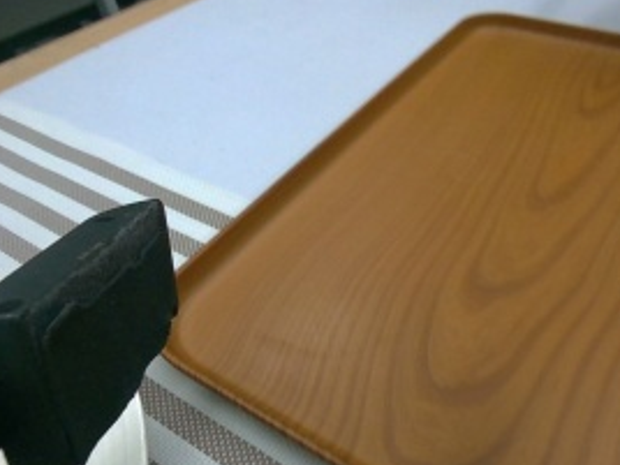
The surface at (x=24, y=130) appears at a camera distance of thirty-seven centimetres.
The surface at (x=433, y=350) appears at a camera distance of twenty centimetres.
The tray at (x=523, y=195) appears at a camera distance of twenty-six centimetres.
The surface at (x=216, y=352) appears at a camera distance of twenty-one centimetres.
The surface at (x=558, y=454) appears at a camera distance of sixteen centimetres.
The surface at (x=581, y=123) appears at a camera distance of thirty centimetres.
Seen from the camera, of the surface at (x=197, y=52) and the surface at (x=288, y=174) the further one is the surface at (x=197, y=52).
